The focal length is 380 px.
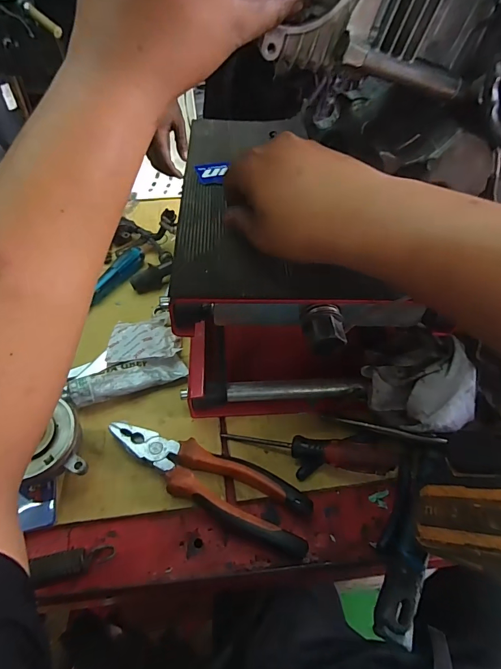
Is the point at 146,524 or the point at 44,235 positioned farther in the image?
the point at 146,524

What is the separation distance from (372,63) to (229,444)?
1.069 feet

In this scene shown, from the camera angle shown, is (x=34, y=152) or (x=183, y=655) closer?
(x=34, y=152)

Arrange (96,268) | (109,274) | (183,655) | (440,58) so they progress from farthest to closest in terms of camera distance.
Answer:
(183,655) > (109,274) > (440,58) > (96,268)

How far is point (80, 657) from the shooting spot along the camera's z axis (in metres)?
0.731

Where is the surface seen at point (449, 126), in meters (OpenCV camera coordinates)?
(0.147, -0.153, 0.289)

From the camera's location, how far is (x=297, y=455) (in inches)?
13.36

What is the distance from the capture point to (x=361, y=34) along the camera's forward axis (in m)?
0.254

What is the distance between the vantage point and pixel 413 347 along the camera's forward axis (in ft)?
1.172

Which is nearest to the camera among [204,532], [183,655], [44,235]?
[44,235]

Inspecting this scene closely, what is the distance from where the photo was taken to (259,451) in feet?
1.185

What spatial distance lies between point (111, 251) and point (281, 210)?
1.352ft

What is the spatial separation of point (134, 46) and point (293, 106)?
0.586m

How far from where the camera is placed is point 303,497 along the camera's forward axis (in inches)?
12.54

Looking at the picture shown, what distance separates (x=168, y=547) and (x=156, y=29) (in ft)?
1.143

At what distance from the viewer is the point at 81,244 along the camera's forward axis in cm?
20.5

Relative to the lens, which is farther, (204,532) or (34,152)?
(204,532)

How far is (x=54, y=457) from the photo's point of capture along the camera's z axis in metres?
0.313

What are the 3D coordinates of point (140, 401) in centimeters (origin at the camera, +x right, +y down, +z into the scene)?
(-11.8, 7.1, 40.2)

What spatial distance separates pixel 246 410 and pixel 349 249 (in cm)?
21.7

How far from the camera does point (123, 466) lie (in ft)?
1.140

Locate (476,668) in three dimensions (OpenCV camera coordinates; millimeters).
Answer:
(292, 430, 486)

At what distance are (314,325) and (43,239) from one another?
179 millimetres
